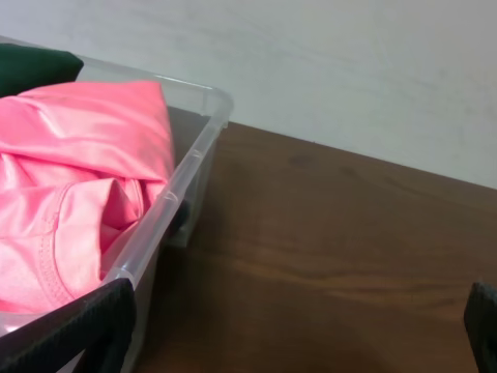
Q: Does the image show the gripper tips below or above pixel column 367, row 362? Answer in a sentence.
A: The gripper tips appear above pixel column 367, row 362 in the image.
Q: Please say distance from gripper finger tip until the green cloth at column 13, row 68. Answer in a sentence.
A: The Euclidean distance from the gripper fingertips to the green cloth at column 13, row 68 is 25.1cm.
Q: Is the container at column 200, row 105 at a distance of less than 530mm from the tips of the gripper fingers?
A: Yes.
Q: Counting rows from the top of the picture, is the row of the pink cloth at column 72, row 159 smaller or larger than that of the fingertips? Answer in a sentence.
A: The row number is smaller for the pink cloth at column 72, row 159.
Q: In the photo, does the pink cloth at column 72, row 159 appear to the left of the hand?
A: Yes.
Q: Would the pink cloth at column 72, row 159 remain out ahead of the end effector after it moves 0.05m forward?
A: Yes.
